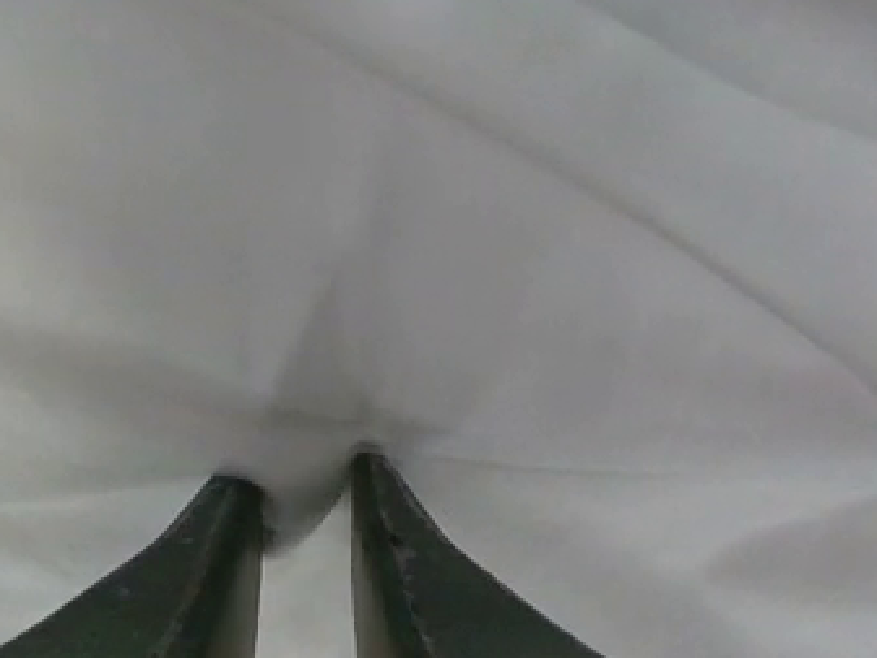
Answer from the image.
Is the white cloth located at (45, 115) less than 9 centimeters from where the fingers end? yes
